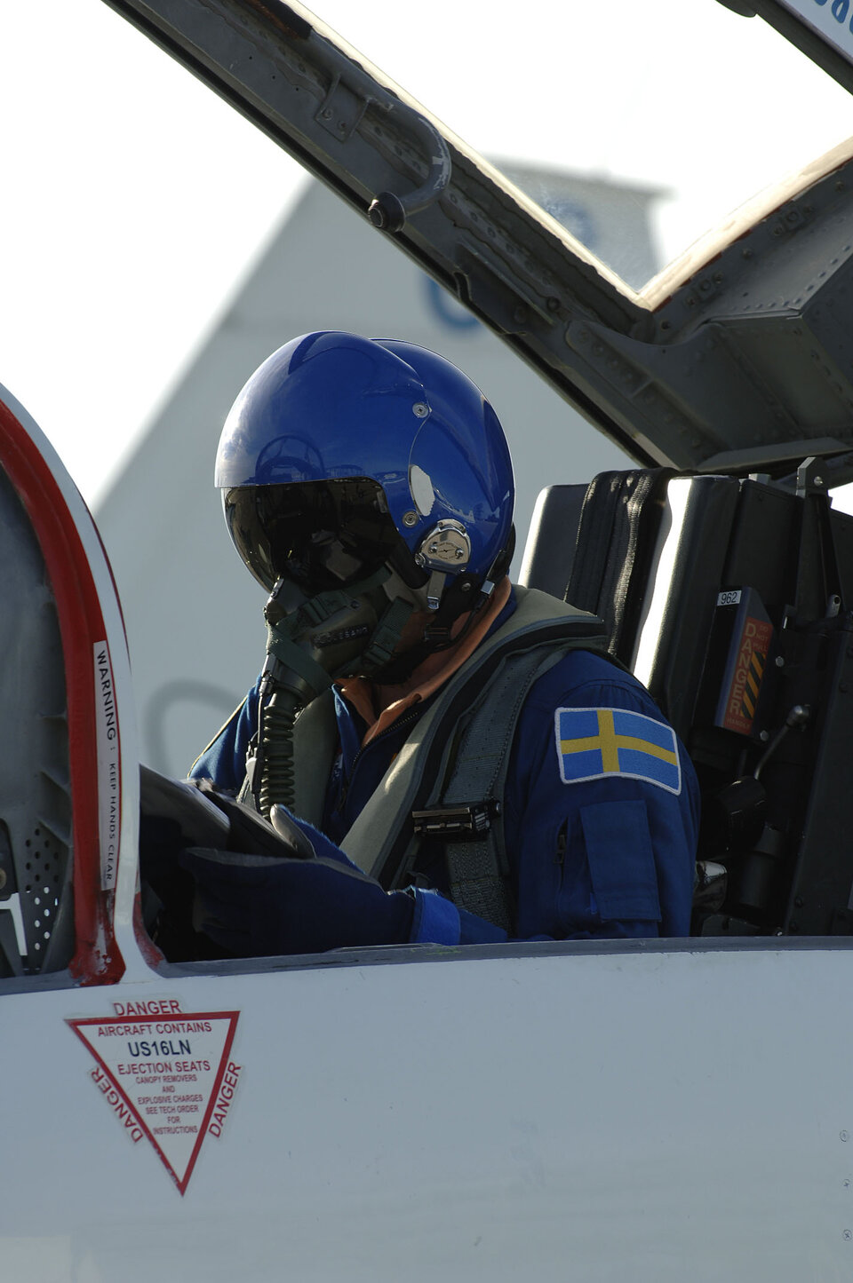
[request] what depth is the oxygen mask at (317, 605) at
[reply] 201.8 centimetres.
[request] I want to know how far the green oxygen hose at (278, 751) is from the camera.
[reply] 199.2 centimetres.
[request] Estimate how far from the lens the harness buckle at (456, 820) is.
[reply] 192.5 centimetres.
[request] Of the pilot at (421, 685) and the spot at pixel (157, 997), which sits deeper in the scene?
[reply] The pilot at (421, 685).
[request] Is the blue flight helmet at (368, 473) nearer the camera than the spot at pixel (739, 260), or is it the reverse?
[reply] The blue flight helmet at (368, 473).
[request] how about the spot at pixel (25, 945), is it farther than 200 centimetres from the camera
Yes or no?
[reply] No.
